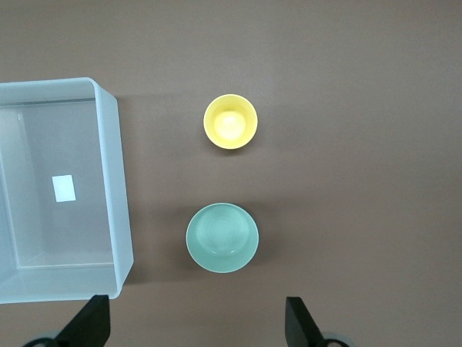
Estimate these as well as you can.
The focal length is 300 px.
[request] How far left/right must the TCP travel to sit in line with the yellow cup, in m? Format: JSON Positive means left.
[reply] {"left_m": -0.029}
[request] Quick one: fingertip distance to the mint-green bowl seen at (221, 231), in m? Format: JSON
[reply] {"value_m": 0.375}
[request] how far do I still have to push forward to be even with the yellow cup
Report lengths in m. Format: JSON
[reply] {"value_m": 0.346}
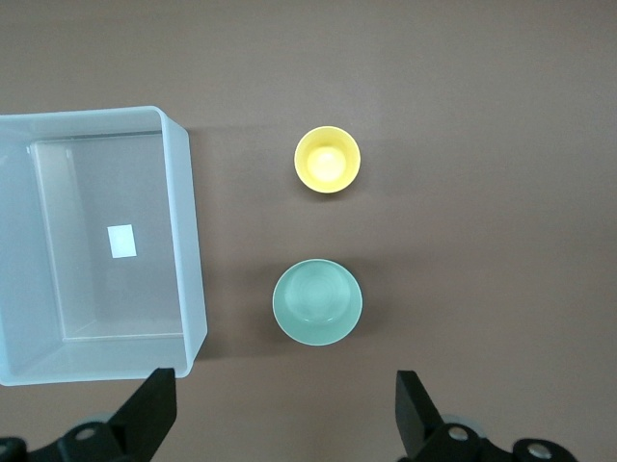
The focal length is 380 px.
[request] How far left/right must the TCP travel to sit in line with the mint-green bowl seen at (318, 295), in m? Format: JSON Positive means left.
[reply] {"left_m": -0.020}
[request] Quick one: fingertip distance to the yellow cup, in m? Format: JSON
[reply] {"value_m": 0.382}
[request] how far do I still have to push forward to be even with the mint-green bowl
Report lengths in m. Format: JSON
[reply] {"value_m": 0.377}
